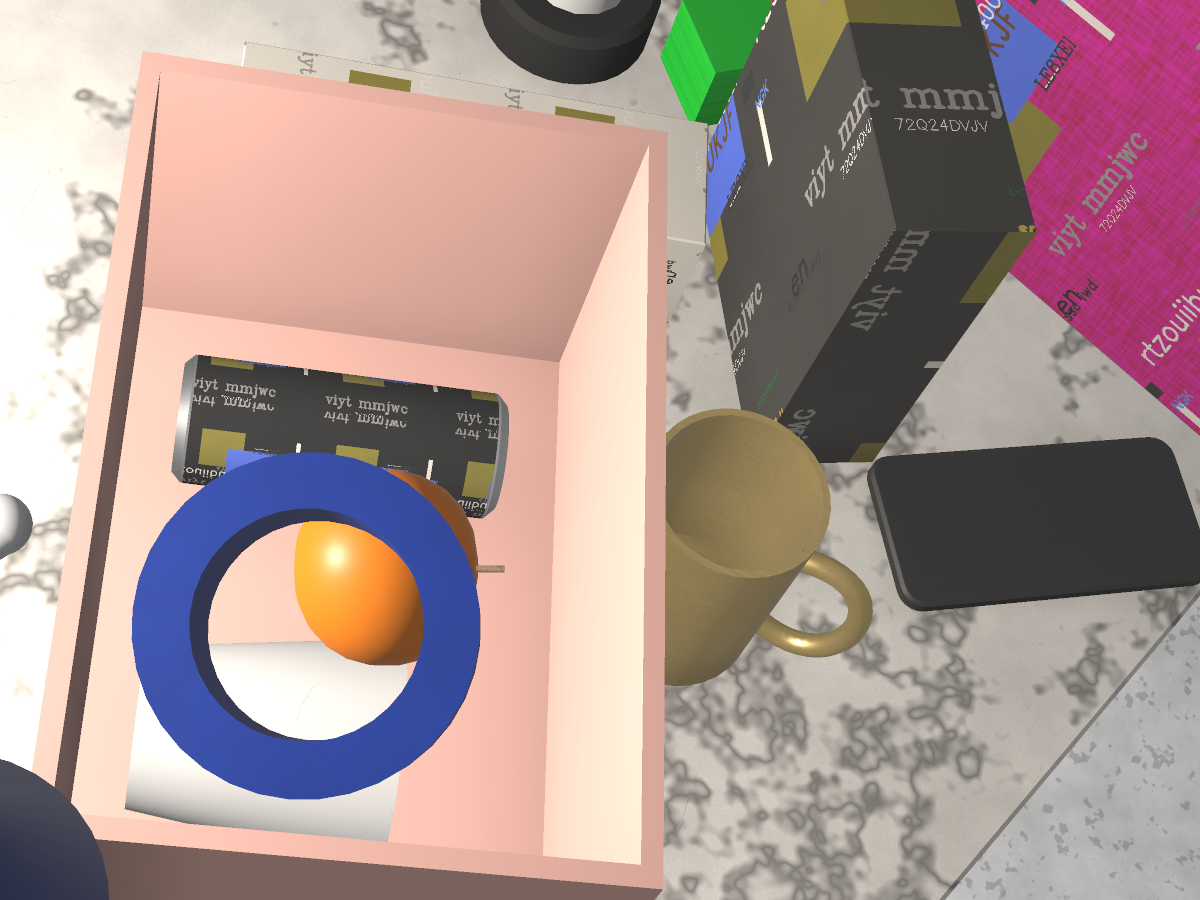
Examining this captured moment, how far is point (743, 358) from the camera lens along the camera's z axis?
98.2 cm

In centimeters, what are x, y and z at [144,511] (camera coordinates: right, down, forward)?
(-18.8, 2.5, 89.5)

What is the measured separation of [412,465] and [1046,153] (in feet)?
1.887

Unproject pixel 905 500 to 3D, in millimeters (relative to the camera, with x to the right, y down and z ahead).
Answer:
(137, 23, 975)

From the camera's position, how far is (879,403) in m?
0.937

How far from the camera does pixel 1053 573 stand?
0.974 metres

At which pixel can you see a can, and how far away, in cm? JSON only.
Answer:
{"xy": [341, 422], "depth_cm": 87.6}

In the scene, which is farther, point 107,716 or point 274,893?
point 107,716

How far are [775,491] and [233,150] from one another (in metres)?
0.256

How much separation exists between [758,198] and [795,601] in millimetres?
179

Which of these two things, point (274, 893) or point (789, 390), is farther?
point (789, 390)

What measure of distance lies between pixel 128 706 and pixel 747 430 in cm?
26.8

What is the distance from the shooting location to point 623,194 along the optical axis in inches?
33.85

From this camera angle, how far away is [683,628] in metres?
0.865

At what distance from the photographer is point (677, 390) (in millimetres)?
985

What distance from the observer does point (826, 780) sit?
0.910 m

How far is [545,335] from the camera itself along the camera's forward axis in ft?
3.131

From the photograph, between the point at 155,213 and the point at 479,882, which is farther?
the point at 155,213
